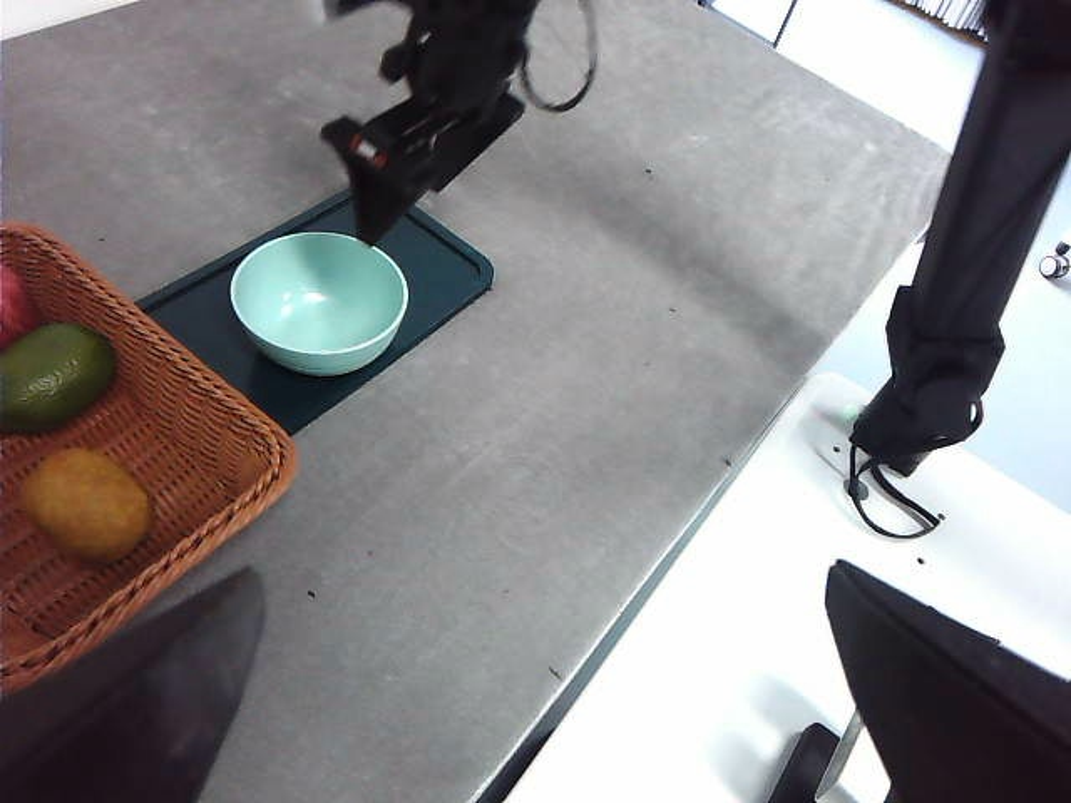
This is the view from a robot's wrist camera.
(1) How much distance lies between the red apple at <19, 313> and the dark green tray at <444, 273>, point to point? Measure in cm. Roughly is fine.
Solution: 31 centimeters
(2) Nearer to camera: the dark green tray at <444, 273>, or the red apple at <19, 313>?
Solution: the red apple
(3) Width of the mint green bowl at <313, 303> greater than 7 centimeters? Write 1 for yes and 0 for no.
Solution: 1
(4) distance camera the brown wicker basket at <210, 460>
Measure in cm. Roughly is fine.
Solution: 49 centimeters
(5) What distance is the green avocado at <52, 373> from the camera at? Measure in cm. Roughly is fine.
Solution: 47 centimeters
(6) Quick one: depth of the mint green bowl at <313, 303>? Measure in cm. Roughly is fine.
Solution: 60 centimeters
